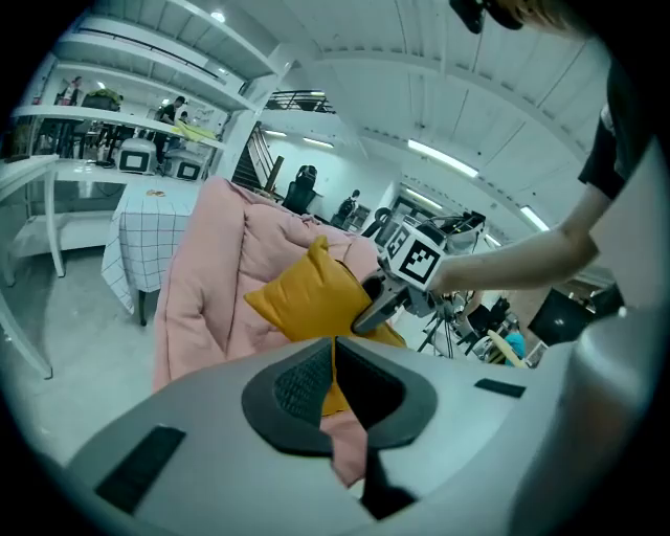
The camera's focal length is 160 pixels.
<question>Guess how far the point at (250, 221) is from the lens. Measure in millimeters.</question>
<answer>376</answer>
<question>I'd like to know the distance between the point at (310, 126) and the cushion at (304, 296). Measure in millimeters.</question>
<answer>4567</answer>
